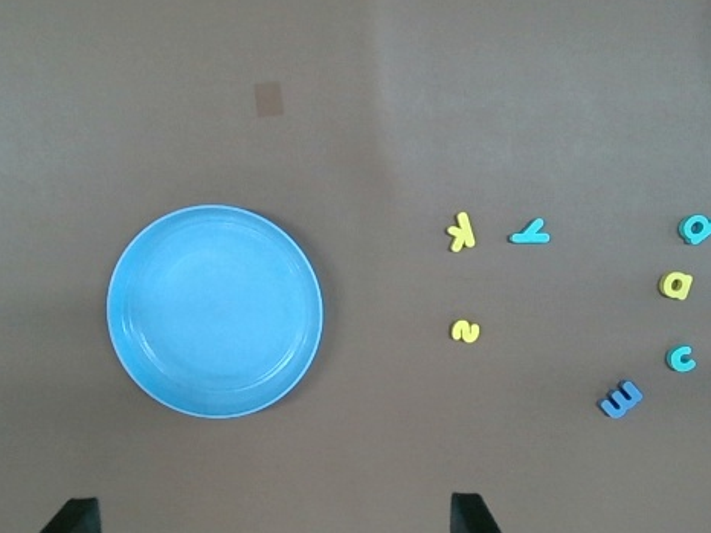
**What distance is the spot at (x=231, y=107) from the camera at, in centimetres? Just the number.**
53.4

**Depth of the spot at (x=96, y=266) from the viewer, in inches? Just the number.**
21.4

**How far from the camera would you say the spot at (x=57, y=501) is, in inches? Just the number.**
22.3

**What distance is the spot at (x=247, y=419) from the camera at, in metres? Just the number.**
0.569

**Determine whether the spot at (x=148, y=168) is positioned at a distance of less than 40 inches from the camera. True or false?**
true

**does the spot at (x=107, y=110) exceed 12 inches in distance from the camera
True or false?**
true

